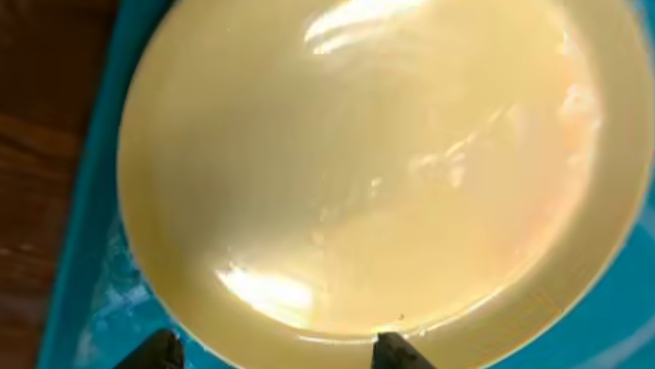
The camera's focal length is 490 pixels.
How far is the spot at pixel (57, 246) from me, looking through this camera? Answer in inches. 7.3 inches
Say the depth of the spot at pixel (540, 123). Answer in inches. 7.6 inches
Tell me the distance between the spot at pixel (297, 332) and the spot at pixel (57, 246). Answer in inches. 4.2 inches
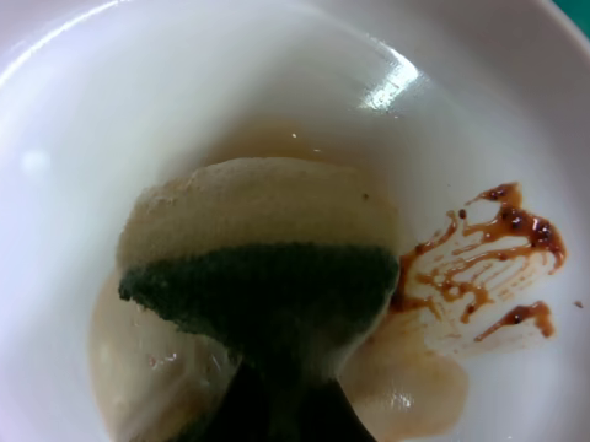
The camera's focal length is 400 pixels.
How far is the spot at pixel (261, 215) from me, looking through this camera? Answer in inches. 3.1 inches
Say the depth of the spot at pixel (240, 144). Answer in inches. 3.6 inches
Tell me the distance between the spot at pixel (240, 144) and the spot at pixel (261, 215). Answer in inches. 0.8 inches
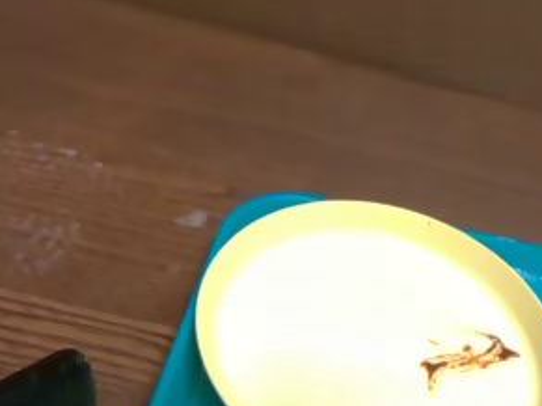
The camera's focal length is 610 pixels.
How far is the spot at pixel (252, 192) from me, looking through this camera? Answer in inches. 16.1 inches
Say the depth of the spot at pixel (351, 263). Answer in inches. 13.9 inches
Tell me the distance between the spot at pixel (272, 79) and the spot at pixel (252, 192). Answer in inches. 6.7 inches
